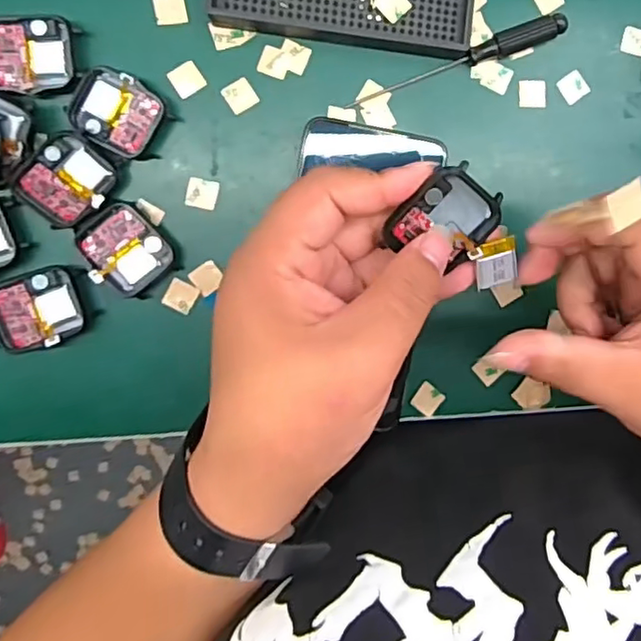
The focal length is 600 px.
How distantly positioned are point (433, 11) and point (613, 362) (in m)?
0.204

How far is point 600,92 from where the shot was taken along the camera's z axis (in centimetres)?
31.4

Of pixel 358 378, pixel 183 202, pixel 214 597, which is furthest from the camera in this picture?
pixel 183 202

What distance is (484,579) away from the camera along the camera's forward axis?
10.17 inches

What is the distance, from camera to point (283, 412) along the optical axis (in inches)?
8.84

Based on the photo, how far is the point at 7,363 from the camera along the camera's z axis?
0.357 meters

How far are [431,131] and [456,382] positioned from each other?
0.475 ft

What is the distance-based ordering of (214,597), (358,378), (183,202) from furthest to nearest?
(183,202), (214,597), (358,378)

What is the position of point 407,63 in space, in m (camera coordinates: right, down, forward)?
(0.048, -0.143, 0.316)

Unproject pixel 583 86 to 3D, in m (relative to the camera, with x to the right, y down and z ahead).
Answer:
(0.152, -0.135, 0.312)

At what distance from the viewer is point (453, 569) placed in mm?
268

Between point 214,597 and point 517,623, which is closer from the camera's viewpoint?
point 517,623

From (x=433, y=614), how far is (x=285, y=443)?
93mm

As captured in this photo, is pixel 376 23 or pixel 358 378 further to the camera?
pixel 376 23

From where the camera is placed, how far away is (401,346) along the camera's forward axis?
0.223m

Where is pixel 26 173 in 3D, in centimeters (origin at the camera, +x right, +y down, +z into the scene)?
(-14.2, -7.7, 32.9)

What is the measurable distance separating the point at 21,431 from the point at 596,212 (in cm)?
31.8

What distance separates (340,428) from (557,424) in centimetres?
17.6

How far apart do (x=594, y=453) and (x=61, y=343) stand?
0.283 meters

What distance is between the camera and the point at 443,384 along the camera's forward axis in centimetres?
35.4

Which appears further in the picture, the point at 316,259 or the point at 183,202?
the point at 183,202

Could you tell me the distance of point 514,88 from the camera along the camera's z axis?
31.6 cm

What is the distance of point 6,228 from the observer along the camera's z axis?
0.340m
